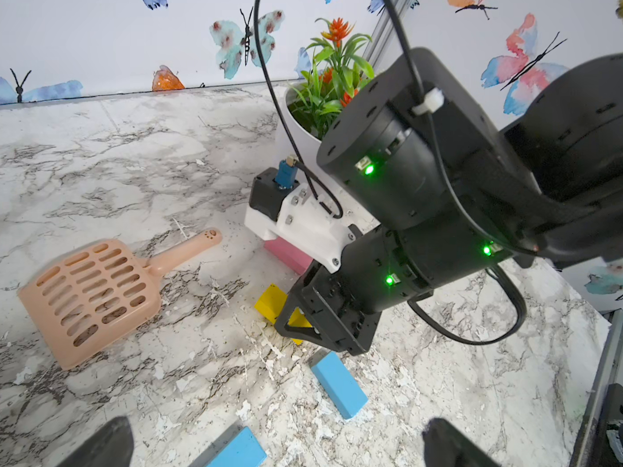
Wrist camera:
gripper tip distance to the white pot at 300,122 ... 34 cm
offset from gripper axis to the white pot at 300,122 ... right 3 cm and up 6 cm
